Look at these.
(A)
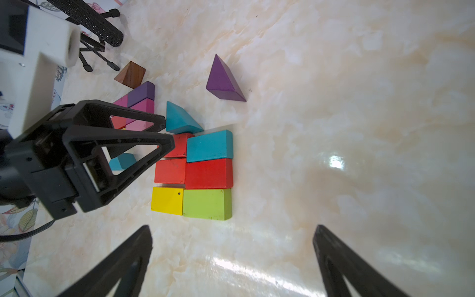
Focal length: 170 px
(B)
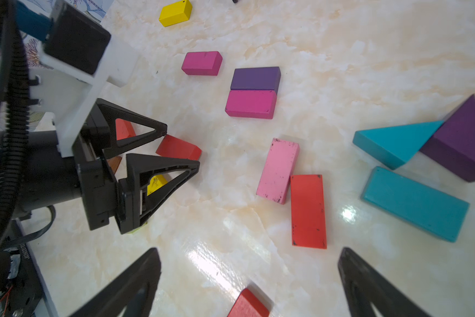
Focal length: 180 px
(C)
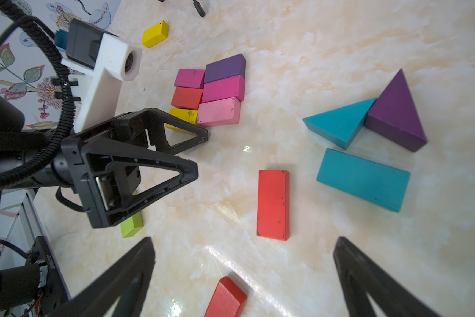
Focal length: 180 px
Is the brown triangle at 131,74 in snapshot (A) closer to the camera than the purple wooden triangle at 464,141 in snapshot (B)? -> No
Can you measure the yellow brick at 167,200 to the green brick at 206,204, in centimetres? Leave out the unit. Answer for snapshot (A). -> 7
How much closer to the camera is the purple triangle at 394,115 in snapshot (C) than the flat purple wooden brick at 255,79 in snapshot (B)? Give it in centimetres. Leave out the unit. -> 9
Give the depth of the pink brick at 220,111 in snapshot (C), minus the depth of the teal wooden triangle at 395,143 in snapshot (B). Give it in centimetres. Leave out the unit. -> 10
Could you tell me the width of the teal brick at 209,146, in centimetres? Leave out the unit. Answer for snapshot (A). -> 3
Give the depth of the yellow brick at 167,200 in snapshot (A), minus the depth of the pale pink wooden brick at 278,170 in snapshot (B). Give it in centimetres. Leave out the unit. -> 3
